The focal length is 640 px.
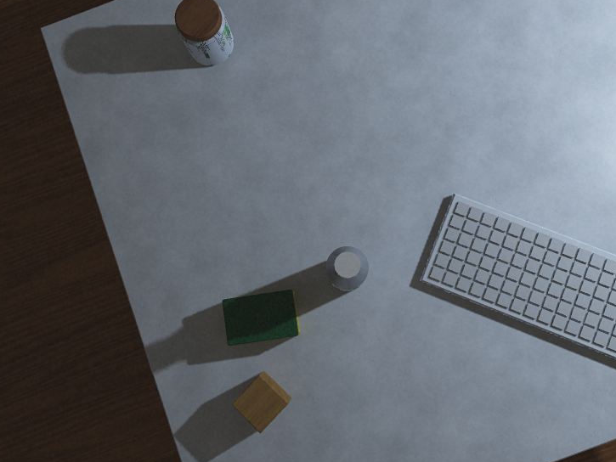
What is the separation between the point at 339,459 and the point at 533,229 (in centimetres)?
40.4

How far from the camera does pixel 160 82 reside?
940 mm

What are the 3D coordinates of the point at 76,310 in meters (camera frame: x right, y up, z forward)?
(-0.600, -0.206, 1.668)

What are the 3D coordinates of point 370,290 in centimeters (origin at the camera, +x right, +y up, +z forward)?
(8.7, -8.1, 88.7)

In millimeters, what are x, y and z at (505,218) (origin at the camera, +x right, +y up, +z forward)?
(269, 17, 875)

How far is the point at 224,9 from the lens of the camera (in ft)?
3.111

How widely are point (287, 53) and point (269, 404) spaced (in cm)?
49.5

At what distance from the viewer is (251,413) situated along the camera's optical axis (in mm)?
824

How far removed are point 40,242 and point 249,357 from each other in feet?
3.396

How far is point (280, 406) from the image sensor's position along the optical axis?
2.701ft

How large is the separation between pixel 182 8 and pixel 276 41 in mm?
151

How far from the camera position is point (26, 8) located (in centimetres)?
177.9

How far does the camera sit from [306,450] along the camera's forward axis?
86.6 cm

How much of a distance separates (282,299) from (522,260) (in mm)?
327

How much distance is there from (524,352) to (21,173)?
1.400 metres

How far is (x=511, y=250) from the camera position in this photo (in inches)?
34.21

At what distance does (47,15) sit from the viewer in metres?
1.773

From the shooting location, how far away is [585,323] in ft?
2.787
